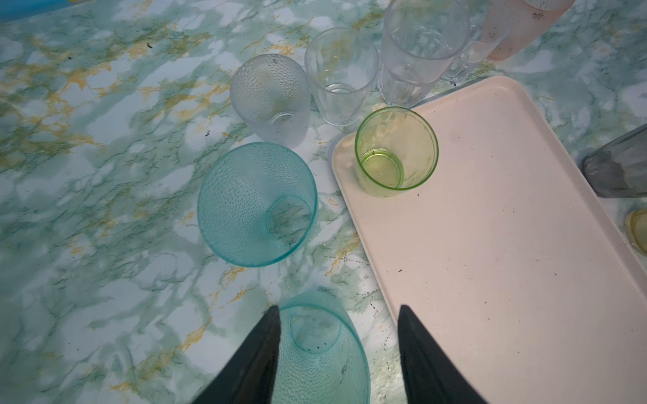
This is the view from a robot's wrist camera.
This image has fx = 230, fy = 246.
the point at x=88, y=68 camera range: 0.302 m
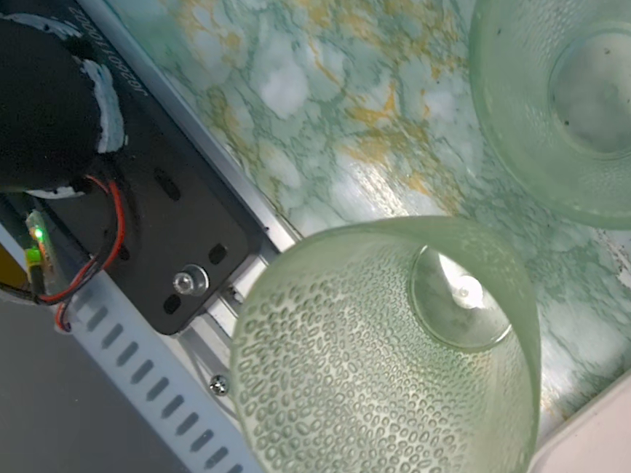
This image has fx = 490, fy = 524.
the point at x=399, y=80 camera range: 0.203 m
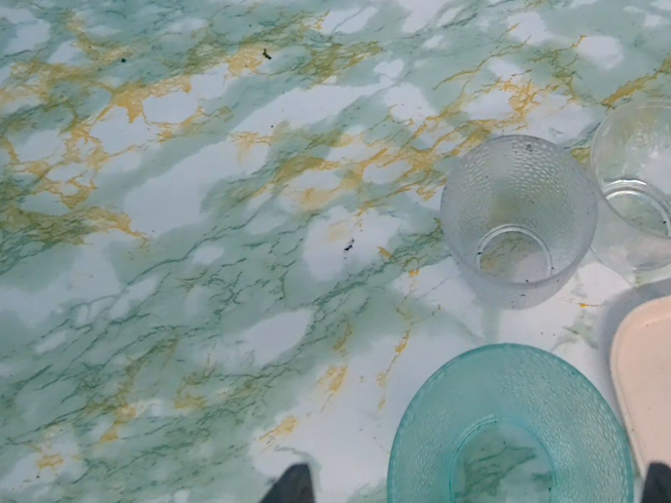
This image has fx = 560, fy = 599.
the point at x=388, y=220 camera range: 0.350 m
